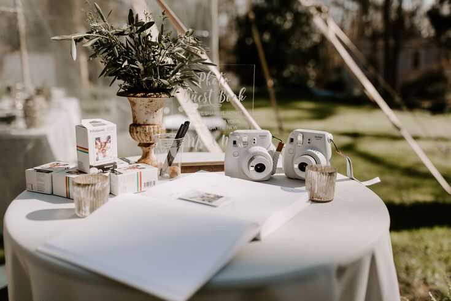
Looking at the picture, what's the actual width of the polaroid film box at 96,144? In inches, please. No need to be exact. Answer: about 3 inches
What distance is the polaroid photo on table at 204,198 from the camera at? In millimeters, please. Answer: about 1291 millimeters
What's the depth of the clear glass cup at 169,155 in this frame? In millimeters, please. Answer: about 1478 millimeters
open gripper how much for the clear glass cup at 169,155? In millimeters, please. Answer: about 60 millimeters
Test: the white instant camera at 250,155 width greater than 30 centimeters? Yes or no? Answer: no
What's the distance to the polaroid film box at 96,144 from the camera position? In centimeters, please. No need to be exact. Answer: about 138 centimeters
